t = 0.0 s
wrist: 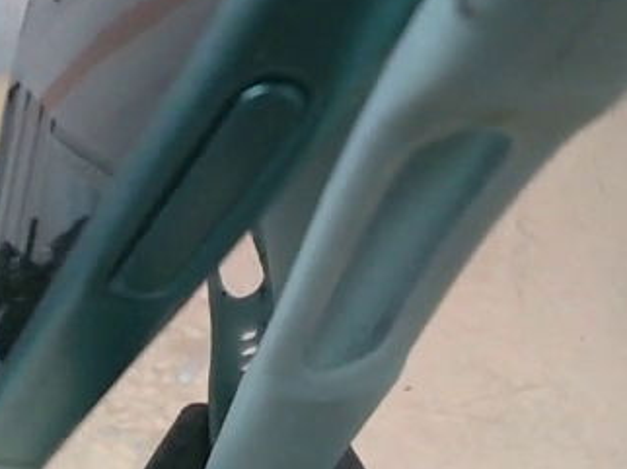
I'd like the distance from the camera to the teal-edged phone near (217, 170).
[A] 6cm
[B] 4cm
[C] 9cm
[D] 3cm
[A]
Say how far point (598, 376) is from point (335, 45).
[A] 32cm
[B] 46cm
[B]
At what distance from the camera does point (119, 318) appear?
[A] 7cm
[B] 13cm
[A]
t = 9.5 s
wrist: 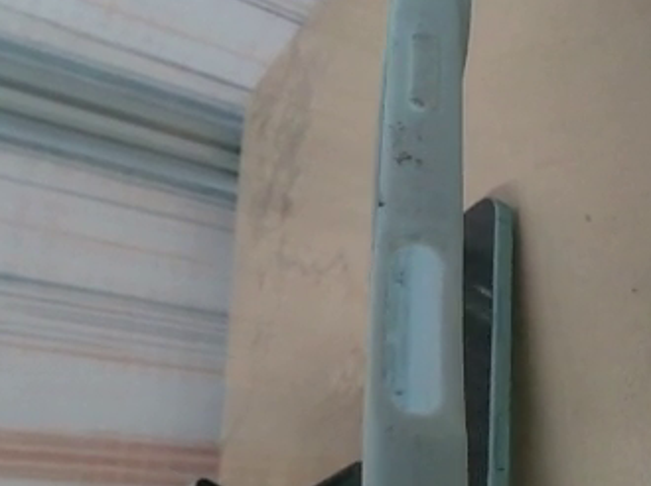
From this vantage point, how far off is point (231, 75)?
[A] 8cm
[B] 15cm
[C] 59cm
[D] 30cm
[C]
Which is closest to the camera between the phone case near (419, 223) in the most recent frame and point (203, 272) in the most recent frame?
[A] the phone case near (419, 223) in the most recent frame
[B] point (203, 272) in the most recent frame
[A]
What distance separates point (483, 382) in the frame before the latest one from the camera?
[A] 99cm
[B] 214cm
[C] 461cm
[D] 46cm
[D]
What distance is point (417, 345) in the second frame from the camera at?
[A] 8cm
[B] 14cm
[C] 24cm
[A]
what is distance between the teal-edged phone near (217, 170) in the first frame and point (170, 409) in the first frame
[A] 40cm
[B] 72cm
[A]
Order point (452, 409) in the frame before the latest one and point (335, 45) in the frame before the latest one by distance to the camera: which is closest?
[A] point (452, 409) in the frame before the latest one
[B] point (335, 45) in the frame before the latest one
[B]
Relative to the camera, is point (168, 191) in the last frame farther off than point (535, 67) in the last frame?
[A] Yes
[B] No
[A]
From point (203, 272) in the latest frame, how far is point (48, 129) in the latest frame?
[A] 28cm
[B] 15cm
[B]
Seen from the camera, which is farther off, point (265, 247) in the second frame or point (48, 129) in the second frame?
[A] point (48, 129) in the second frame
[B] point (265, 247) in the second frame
[A]
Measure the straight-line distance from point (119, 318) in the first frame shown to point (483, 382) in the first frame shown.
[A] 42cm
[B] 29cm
[A]
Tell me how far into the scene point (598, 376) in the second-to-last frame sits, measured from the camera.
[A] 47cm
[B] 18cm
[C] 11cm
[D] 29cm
[A]
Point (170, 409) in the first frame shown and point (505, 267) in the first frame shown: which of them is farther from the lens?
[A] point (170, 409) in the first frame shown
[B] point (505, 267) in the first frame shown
[B]
